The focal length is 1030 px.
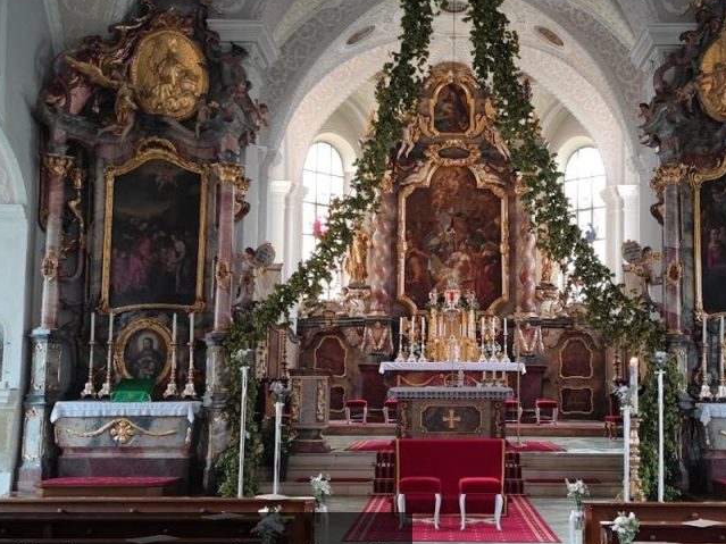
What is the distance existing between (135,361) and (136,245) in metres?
1.46

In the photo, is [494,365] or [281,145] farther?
[281,145]

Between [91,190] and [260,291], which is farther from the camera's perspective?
[260,291]

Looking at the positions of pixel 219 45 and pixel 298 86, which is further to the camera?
pixel 298 86

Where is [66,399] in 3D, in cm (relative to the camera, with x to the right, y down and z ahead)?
(-363, 157, 1298)

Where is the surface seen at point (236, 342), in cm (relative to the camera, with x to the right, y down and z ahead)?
(-150, 84, 1244)

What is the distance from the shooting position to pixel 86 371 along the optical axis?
13.1 meters

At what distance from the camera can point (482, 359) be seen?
1968 centimetres

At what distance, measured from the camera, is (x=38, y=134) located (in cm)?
1301

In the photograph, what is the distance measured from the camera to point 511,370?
17.8 meters

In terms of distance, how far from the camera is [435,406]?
12.8 meters

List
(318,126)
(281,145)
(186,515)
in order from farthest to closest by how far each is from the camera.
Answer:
1. (318,126)
2. (281,145)
3. (186,515)

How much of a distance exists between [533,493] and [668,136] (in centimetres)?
486

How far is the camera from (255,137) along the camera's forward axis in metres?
14.3

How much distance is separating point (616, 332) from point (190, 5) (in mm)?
6958

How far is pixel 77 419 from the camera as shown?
1254cm

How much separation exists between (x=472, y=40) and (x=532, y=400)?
1155 centimetres

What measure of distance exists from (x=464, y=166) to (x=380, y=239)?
8.04ft

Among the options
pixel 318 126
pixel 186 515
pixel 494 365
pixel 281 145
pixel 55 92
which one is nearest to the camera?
pixel 186 515

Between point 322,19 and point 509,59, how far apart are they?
7710 mm

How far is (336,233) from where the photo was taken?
10859mm

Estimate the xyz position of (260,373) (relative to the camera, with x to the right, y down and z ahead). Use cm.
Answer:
(-146, 145, 1489)

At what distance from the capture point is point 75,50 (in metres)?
13.1
